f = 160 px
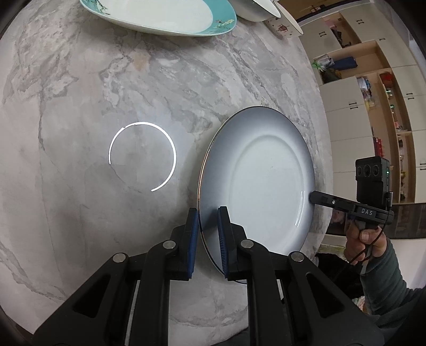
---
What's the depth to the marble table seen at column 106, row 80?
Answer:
3.7 in
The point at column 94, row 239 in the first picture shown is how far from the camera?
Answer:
3.5 in
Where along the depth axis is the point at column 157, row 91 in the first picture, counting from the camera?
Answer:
4.6 in
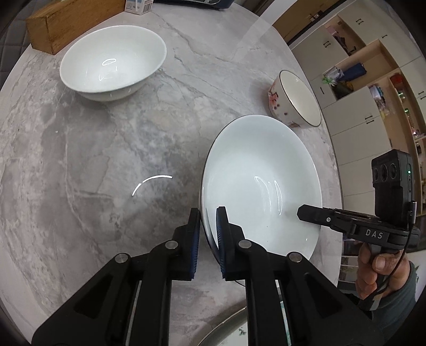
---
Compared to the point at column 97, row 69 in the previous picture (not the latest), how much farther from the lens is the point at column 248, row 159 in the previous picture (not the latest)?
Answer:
2.4 in
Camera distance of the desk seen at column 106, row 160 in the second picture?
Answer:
5.8 in
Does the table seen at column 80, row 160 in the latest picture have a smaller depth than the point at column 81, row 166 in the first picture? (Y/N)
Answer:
N
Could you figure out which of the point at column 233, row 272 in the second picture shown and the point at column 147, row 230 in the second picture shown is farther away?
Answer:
The point at column 147, row 230 in the second picture shown
